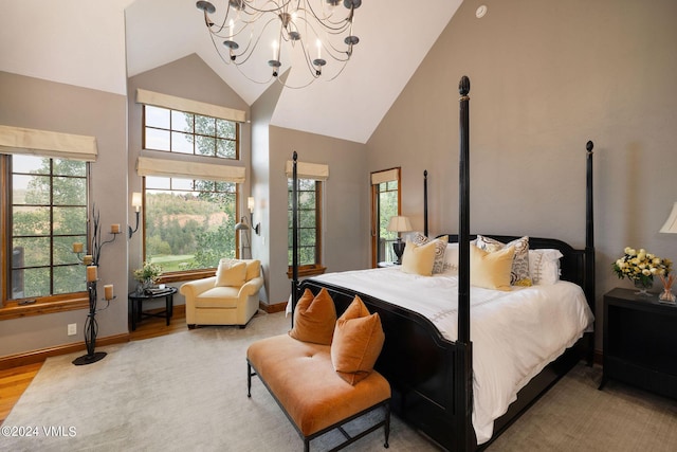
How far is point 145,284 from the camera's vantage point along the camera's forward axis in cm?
393

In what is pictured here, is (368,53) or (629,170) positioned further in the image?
(368,53)

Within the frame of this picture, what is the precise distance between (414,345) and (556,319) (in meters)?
1.34

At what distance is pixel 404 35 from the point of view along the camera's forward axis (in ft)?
13.1

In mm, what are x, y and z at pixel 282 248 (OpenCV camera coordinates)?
(-877, 351, 4562)

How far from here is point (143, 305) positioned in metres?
4.21

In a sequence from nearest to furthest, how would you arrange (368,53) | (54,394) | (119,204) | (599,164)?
(54,394) → (599,164) → (119,204) → (368,53)

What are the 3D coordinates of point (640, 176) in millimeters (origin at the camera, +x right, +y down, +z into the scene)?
(2711, -446, 2594)

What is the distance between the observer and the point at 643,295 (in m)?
2.33

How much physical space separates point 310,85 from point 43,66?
2.86 meters

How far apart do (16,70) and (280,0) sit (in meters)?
2.71

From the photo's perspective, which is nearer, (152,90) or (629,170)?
(629,170)

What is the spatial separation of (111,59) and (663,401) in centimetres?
589

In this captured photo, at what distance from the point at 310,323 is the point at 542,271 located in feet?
7.33

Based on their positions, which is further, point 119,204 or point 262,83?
point 262,83

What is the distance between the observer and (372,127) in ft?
17.1

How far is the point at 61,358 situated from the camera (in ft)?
9.76

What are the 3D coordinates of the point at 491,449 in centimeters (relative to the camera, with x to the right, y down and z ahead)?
(94, 138, 178)

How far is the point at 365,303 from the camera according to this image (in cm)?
227

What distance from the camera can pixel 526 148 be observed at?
3.28 metres

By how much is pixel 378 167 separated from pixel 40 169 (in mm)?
4463

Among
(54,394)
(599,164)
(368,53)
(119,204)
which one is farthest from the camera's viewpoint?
(368,53)

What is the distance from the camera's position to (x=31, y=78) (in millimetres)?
2900
